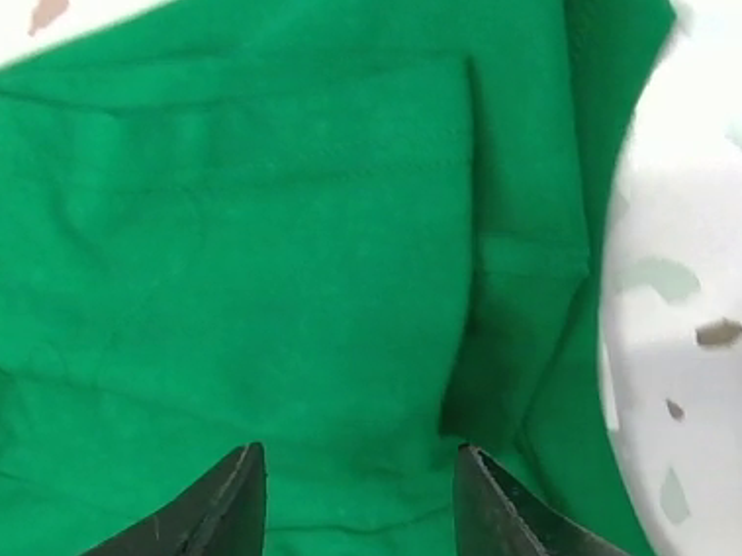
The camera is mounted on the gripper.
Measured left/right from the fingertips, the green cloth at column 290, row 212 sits 17 mm to the left.
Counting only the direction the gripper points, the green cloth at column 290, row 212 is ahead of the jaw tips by 75 mm.
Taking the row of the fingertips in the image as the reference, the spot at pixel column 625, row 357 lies above it.
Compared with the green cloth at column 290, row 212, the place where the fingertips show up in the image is lower.
